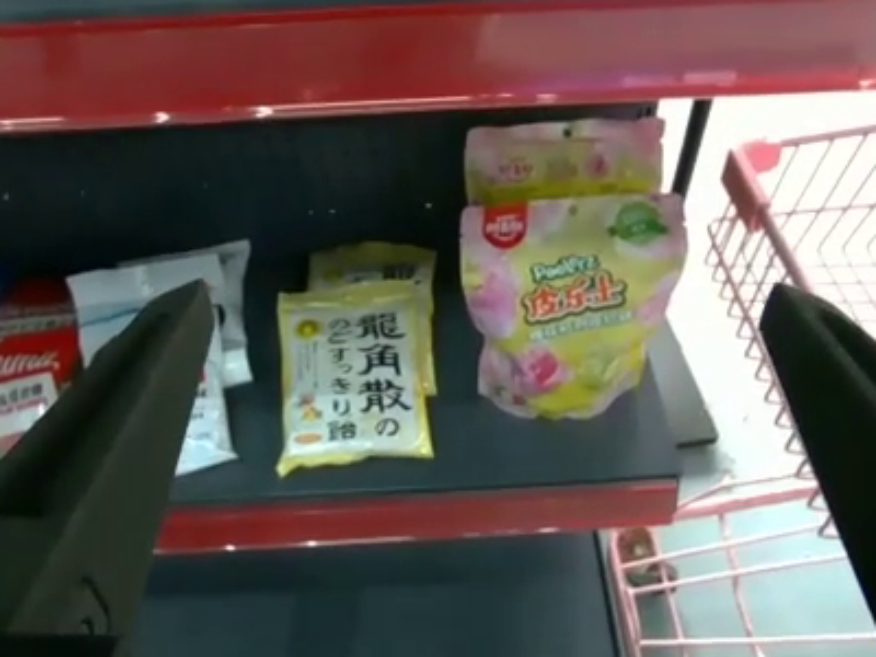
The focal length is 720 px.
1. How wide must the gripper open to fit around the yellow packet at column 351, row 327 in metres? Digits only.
0.121
